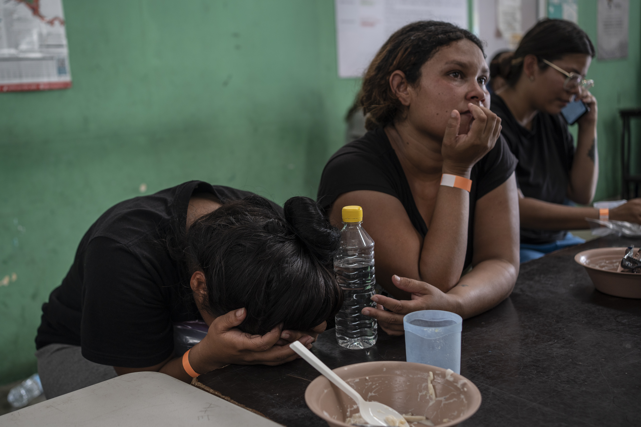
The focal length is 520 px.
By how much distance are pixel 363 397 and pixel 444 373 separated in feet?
0.40

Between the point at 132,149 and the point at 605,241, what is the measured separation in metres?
1.99

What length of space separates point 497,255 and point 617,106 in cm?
510

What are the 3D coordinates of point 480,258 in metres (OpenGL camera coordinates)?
(0.43, -0.12, -1.39)

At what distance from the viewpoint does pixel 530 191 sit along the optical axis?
2.18 metres

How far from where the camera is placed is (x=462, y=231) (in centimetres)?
126

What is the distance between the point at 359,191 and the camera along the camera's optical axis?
132 cm

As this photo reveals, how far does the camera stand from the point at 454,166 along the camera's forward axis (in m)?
1.28

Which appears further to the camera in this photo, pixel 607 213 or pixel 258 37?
pixel 258 37

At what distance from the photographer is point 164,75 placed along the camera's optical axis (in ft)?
8.12

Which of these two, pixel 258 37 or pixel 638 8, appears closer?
pixel 258 37

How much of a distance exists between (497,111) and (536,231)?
0.53 m

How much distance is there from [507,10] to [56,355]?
171 inches

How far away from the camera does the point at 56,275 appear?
2.29 m

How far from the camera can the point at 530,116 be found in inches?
86.7

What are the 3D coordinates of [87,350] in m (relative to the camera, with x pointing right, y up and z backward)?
(-0.47, -0.27, -1.03)

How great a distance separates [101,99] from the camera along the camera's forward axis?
2.31 metres

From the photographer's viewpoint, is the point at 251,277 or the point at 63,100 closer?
the point at 251,277

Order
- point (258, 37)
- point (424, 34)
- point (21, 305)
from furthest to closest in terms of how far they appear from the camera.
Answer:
point (258, 37) → point (21, 305) → point (424, 34)

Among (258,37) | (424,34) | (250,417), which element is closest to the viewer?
(250,417)

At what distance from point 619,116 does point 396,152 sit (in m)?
4.68

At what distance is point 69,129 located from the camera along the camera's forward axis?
2.24 metres

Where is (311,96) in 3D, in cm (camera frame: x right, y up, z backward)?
(-5, 70, -310)
